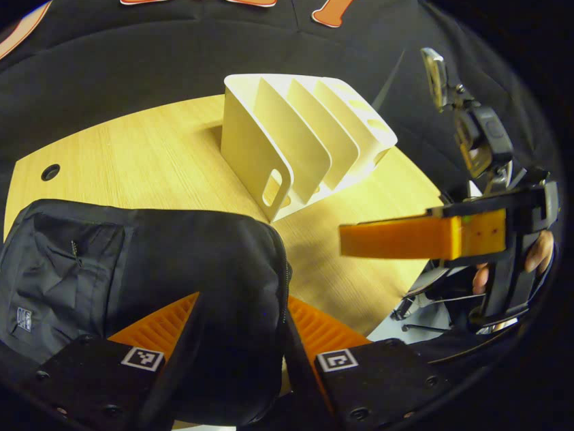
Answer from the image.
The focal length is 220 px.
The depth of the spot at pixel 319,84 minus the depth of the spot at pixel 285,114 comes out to 103 mm.
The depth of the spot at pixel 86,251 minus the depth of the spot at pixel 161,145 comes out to -207 mm.
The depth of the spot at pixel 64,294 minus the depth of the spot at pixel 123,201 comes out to -157 mm.
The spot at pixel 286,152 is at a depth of 403 mm.
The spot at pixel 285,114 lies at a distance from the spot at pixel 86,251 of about 410 mm.
